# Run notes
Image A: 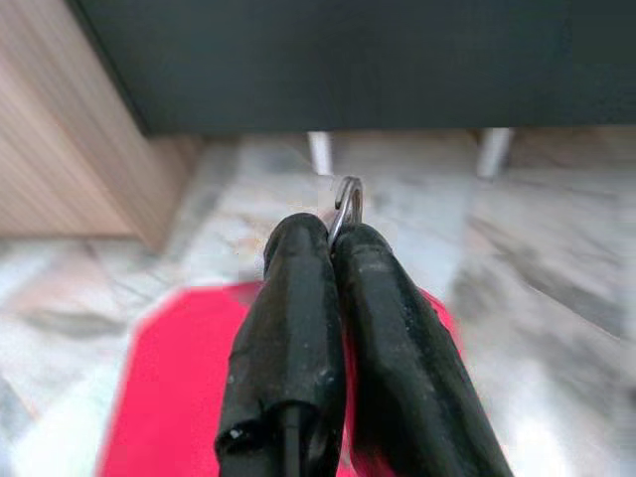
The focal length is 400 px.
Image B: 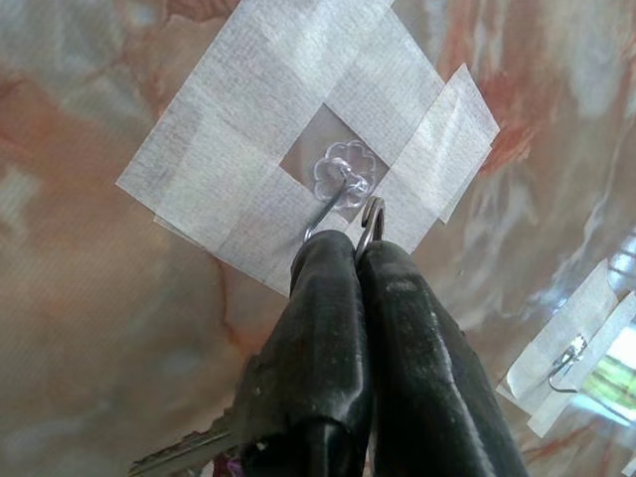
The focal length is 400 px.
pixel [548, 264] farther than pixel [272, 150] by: 0.09 m
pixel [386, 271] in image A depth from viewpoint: 0.07 m
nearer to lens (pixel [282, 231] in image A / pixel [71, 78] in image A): pixel [282, 231] in image A
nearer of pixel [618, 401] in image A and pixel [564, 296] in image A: pixel [618, 401] in image A
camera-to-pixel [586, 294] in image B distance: 0.24 m
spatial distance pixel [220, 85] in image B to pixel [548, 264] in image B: 0.18 m
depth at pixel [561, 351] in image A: 0.72 m
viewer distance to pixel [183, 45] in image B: 0.09 m
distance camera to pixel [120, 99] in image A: 0.79 m
